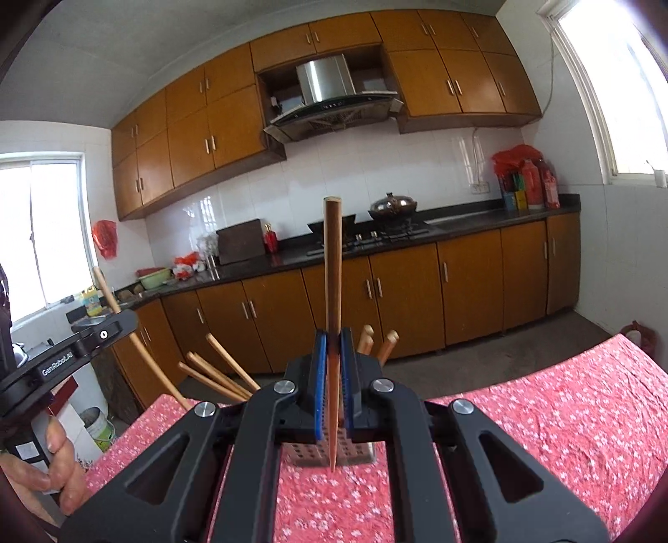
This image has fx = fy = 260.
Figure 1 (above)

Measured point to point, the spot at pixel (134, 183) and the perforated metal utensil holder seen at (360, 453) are 2.44 m apart.
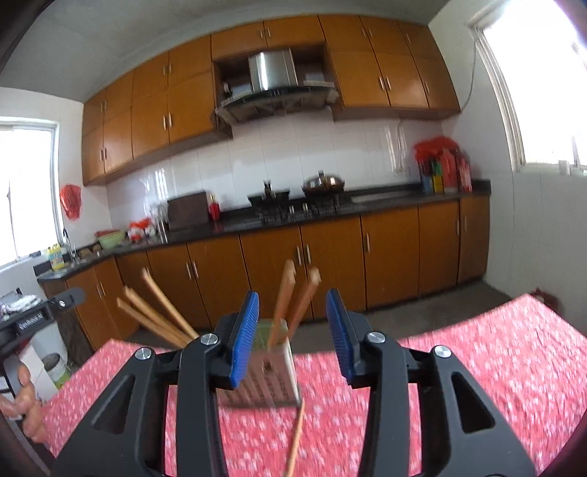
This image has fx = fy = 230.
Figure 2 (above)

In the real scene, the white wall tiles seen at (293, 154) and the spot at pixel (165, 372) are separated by 1.91 m, point to point.
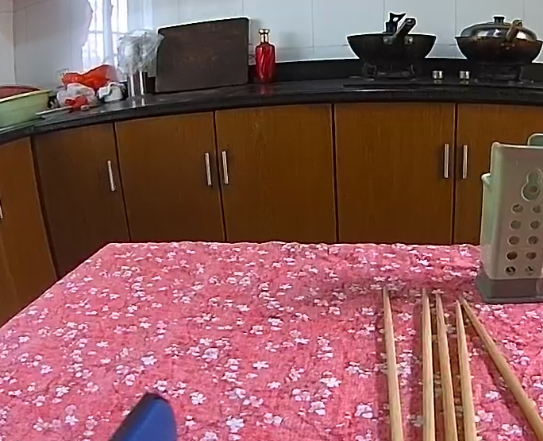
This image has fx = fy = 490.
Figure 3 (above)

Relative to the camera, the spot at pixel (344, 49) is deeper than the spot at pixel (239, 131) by 0.39 m.
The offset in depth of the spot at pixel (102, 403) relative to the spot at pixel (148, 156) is -1.32 m.
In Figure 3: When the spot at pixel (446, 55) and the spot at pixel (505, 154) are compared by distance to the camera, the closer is the spot at pixel (505, 154).
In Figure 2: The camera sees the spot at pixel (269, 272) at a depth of 1.43 m.
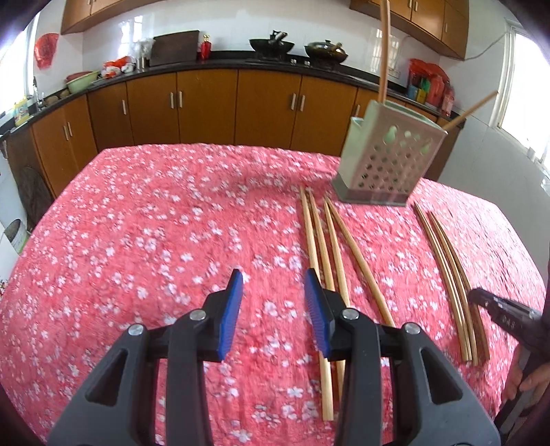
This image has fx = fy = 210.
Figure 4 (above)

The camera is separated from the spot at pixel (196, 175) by 0.28 m.
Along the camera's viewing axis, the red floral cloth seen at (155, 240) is 0.19 m out.
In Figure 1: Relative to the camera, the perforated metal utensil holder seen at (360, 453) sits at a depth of 0.31 m.
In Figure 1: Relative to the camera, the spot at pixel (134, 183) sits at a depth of 1.64 m.
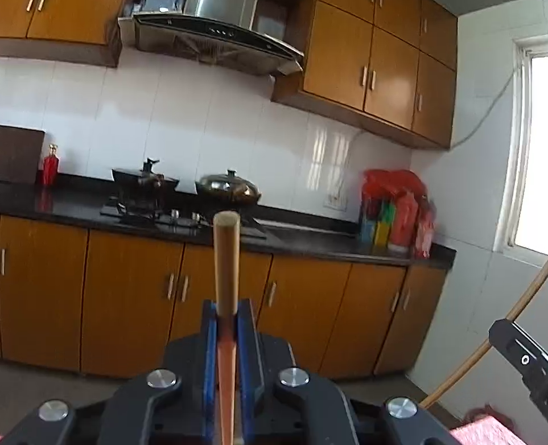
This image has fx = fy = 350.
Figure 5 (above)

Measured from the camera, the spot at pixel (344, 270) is 1.63 m away.
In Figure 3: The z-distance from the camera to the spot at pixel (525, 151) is 0.34 m.
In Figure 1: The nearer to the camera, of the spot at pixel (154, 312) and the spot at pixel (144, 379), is the spot at pixel (144, 379).
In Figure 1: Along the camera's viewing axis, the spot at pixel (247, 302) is 1.52 m out.
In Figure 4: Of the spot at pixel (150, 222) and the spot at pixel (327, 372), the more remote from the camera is the spot at pixel (150, 222).
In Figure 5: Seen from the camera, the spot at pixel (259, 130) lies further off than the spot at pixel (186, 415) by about 1.89 m.
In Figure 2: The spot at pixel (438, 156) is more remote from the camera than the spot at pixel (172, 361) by 1.45 m.
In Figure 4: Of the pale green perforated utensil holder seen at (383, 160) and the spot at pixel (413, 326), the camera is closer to the spot at pixel (413, 326).
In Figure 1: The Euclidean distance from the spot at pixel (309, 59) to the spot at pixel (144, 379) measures 2.43 m.
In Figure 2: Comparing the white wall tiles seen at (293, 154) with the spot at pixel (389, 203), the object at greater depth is the white wall tiles seen at (293, 154).
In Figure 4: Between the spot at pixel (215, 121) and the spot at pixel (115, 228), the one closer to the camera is the spot at pixel (115, 228).
